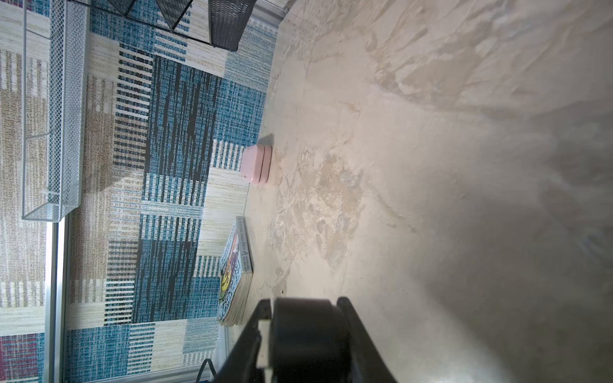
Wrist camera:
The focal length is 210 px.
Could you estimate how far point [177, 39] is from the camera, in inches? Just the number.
18.9

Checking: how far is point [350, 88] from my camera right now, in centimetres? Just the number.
18.5

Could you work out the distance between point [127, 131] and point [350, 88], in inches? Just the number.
21.3

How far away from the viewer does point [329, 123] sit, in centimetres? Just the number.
21.1

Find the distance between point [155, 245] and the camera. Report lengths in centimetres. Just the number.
58.5

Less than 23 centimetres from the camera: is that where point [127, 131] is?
nope

